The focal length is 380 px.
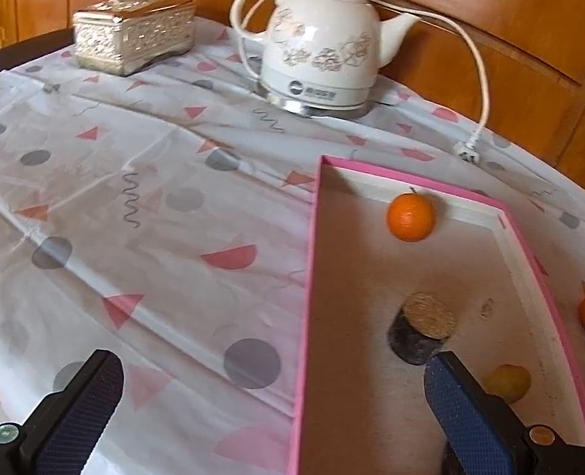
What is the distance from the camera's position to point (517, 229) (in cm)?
30.4

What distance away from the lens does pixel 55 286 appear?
0.656 feet

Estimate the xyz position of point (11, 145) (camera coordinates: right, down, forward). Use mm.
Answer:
(-288, -98, 305)

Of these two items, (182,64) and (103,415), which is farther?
(182,64)

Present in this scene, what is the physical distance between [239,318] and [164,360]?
0.051 metres

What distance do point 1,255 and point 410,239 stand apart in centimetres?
30.4

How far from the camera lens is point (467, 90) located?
48.5 centimetres

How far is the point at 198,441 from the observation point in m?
0.158

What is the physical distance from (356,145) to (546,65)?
1.072 ft

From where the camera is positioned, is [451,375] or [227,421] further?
[227,421]

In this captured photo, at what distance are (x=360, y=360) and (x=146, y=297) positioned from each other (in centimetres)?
13.0

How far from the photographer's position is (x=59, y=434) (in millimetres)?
65

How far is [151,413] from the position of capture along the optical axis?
16.2cm

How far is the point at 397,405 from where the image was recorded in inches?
7.47

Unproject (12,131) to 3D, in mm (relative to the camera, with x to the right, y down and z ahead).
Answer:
(-308, -120, 324)

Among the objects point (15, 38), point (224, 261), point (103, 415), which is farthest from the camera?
point (15, 38)

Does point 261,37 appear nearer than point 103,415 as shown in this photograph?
No

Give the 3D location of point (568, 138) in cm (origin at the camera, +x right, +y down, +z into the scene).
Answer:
(40.9, -14.7, 43.8)

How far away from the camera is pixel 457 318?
0.246 metres

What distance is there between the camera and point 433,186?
326 millimetres

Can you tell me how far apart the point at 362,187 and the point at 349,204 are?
0.076ft

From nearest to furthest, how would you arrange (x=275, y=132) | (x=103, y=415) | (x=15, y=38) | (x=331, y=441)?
(x=103, y=415) → (x=331, y=441) → (x=275, y=132) → (x=15, y=38)

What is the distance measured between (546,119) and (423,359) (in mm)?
450
